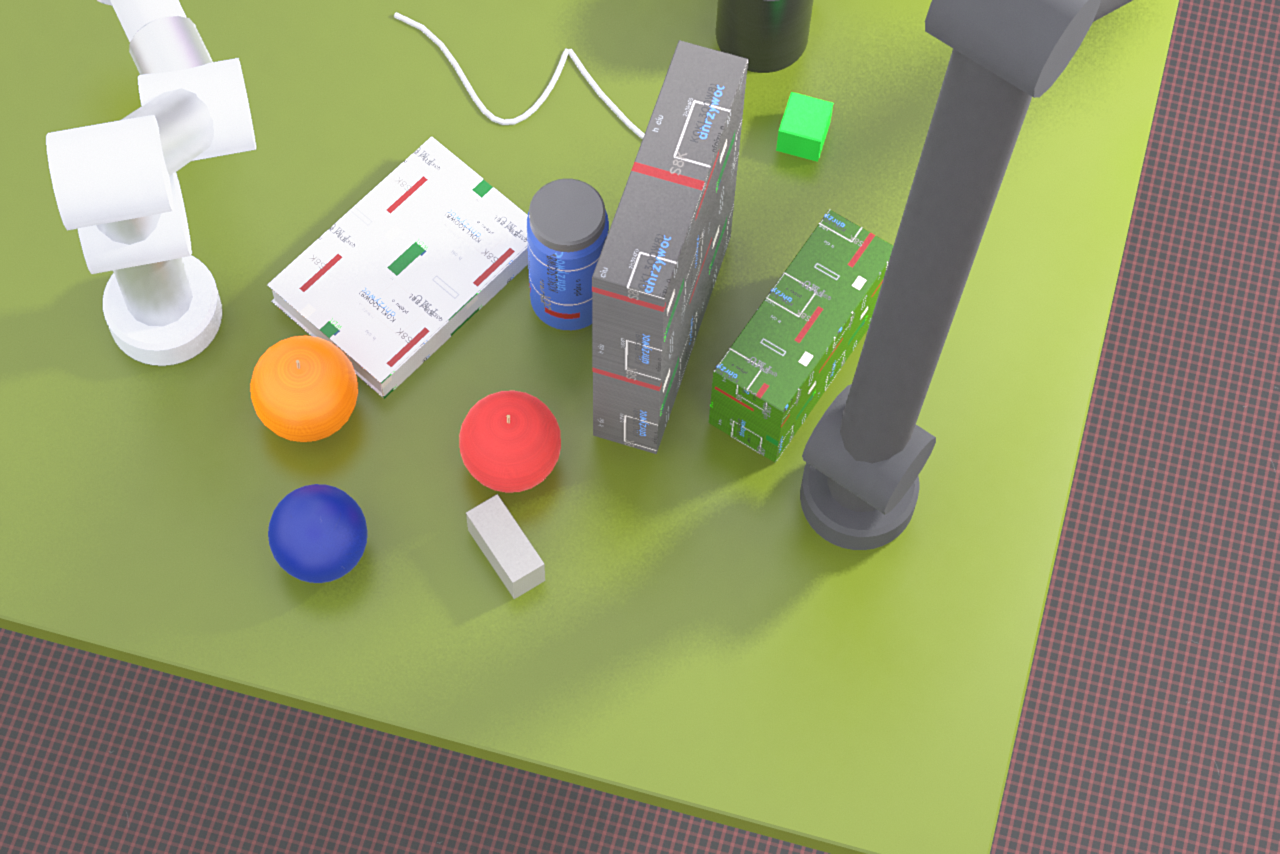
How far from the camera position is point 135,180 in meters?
1.73

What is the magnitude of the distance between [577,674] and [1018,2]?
702 mm

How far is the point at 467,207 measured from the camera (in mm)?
2020

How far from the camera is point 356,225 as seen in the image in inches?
79.20

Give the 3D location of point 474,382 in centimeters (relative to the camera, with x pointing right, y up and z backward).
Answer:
(-13.1, 3.5, -198.7)

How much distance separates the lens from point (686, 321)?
1.90 meters

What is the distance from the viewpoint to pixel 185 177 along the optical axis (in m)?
2.06

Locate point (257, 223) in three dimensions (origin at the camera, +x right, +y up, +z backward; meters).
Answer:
(-0.312, 0.166, -2.044)

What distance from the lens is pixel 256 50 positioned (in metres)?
2.11

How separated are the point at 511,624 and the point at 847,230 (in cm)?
39.9

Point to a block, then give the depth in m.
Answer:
(505, 546), 1.892 m

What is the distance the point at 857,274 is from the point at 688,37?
319 mm

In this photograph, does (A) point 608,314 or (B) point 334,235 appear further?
(B) point 334,235

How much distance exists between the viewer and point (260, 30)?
6.959 feet

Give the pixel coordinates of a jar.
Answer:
[565,251]

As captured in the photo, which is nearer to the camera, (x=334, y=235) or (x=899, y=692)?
(x=899, y=692)

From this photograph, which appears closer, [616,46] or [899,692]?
[899,692]

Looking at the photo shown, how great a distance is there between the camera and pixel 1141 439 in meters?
2.77

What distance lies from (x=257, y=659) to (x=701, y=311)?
0.44 m
